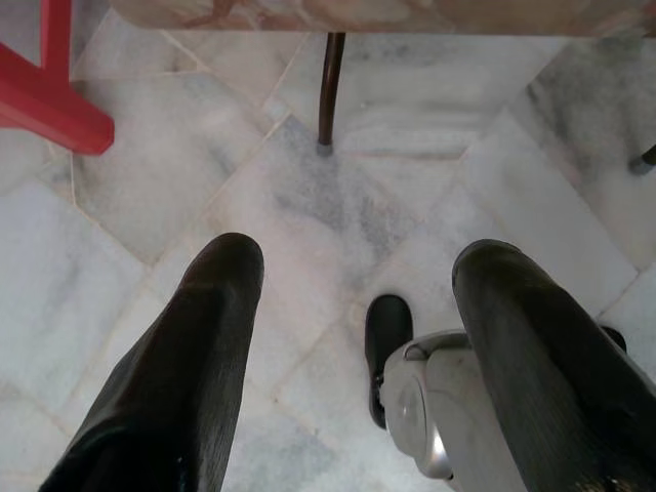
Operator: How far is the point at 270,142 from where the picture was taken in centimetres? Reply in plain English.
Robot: The picture puts the point at 270,142 at a depth of 66.1 cm.
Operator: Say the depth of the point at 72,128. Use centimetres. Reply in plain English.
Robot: From the look of it, the point at 72,128 is 60.0 cm from the camera.
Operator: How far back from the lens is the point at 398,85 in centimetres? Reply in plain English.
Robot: The depth of the point at 398,85 is 65.3 cm.
